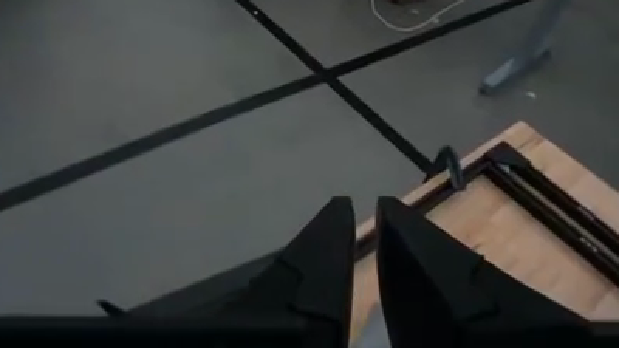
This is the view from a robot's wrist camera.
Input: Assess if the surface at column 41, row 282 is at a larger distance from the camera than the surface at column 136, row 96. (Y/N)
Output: N
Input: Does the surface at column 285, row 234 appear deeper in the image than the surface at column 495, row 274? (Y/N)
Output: Y
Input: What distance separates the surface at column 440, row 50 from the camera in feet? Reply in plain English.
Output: The depth is 8.9 ft.
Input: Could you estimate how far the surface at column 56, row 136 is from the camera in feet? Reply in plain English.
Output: It's about 6.2 ft away.
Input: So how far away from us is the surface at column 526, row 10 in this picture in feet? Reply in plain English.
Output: 10.6 ft from the camera.
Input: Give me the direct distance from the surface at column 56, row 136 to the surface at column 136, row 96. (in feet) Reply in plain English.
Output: That's roughly 1.2 ft.
